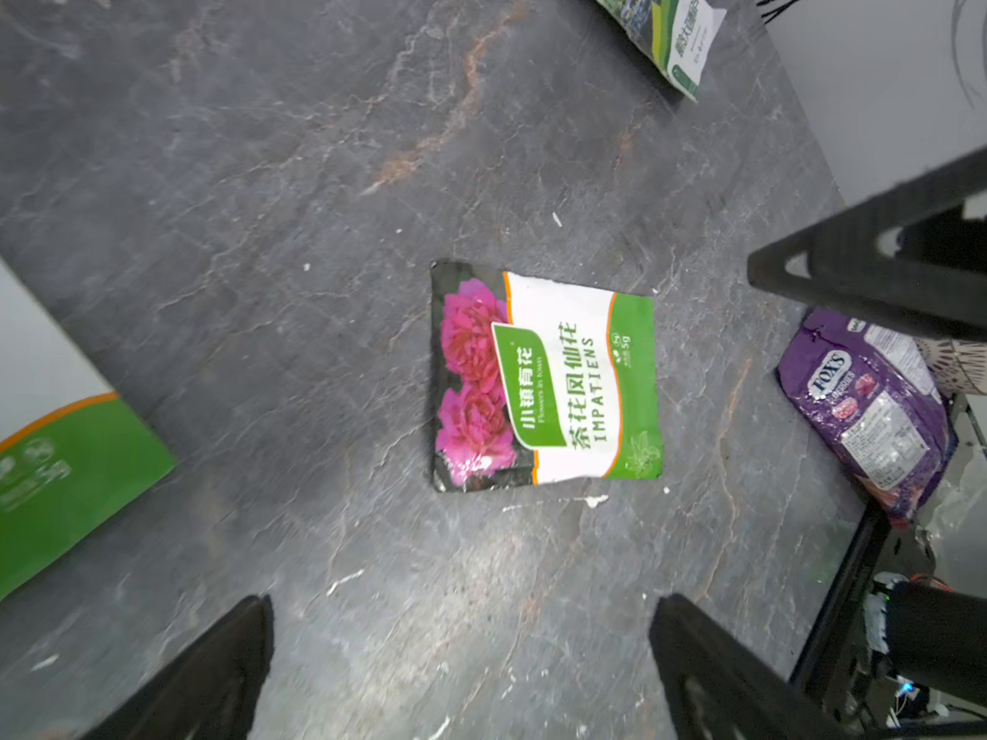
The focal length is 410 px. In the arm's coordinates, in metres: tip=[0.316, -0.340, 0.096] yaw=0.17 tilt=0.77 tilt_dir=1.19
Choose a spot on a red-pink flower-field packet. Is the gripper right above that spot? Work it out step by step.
Red-pink flower-field packet: at (545, 394)
Going straight down, the gripper lands at: (365, 536)
Error right in the image ≈ 0.088 m
Error up in the image ≈ 0.060 m
Image right, in the arm's axes = (cos(yaw), sin(yaw)) = (cos(0.17), sin(0.17)) = (0.986, 0.169)
Image up, in the arm's axes = (-sin(yaw), cos(yaw)) = (-0.169, 0.986)
Move = error right × image right + error up × image up = 0.088 × (0.986, 0.169) + 0.060 × (-0.169, 0.986) = (0.077, 0.074) m
Goal = tip + move = (0.316, -0.340) + (0.077, 0.074) = (0.393, -0.266) m
Length of the move = √(0.077² + 0.074²) = 0.107 m
Lined up (within 0.02 m)? 0.107 ≥ 0.02, so no
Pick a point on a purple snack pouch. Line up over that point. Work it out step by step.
Purple snack pouch: at (857, 381)
Going straight down, the gripper lands at: (365, 536)
Error right in the image ≈ 0.364 m
Error up in the image ≈ 0.081 m
Image right, in the arm's axes = (cos(yaw), sin(yaw)) = (cos(0.17), sin(0.17)) = (0.986, 0.169)
Image up, in the arm's axes = (-sin(yaw), cos(yaw)) = (-0.169, 0.986)
Move = error right × image right + error up × image up = 0.364 × (0.986, 0.169) + 0.081 × (-0.169, 0.986) = (0.345, 0.141) m
Goal = tip + move = (0.316, -0.340) + (0.345, 0.141) = (0.661, -0.199) m
Length of the move = √(0.345² + 0.141²) = 0.373 m
Lined up already (within 0.02 m)? 0.373 ≥ 0.02, so no
